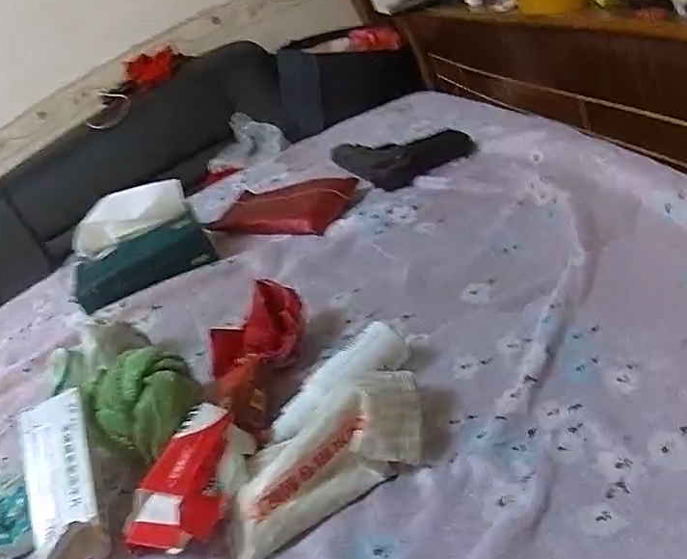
Input: Camera distance of the spot at pixel (x=353, y=360)? Report lengths in mm.
Output: 324
Input: The spot at pixel (x=73, y=307) — depth? Report lengths in mm.
Output: 642
Input: Please compute the straight-line distance between the spot at pixel (x=73, y=307) and the spot at pixel (x=171, y=220). Report lengths in mm.
Output: 185
